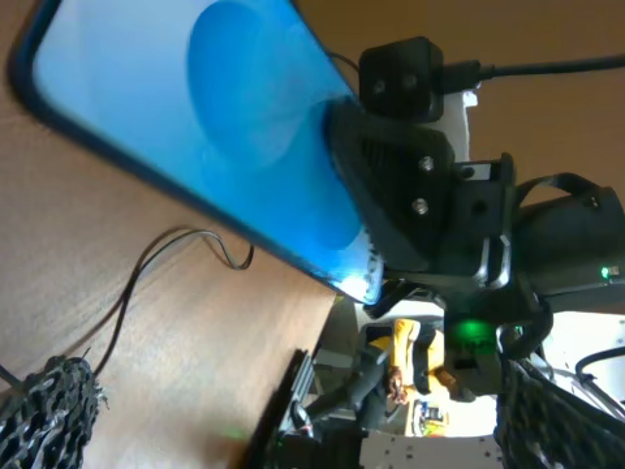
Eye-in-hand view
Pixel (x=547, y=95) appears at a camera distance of 76 centimetres.
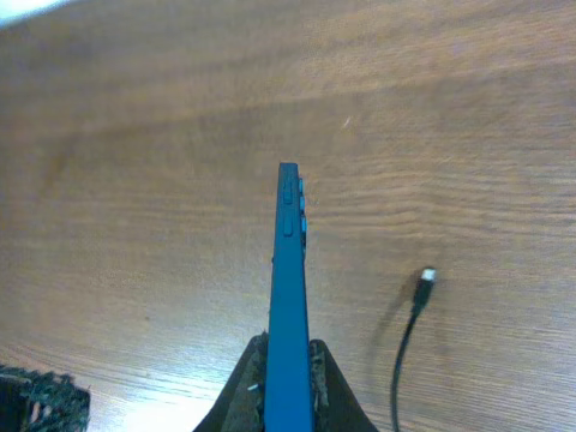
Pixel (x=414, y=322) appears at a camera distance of 27 centimetres.
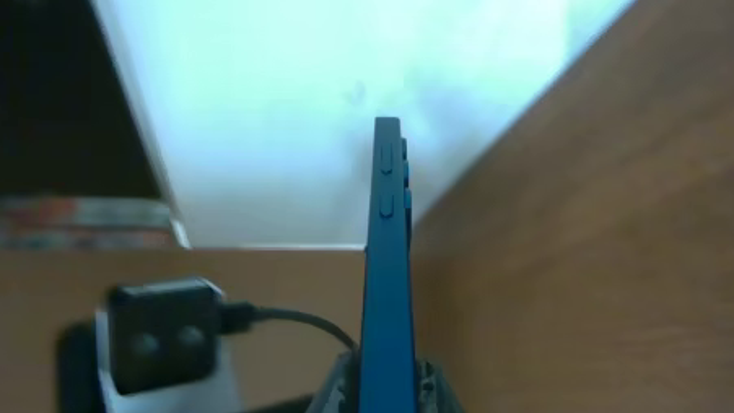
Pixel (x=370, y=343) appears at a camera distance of 8 centimetres.
